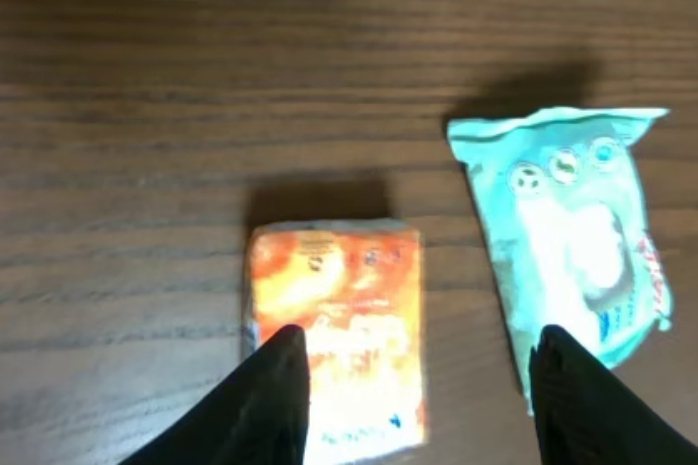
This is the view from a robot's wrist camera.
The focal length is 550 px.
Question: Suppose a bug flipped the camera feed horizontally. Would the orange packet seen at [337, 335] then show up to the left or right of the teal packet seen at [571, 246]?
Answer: right

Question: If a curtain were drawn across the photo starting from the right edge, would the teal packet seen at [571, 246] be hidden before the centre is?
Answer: yes

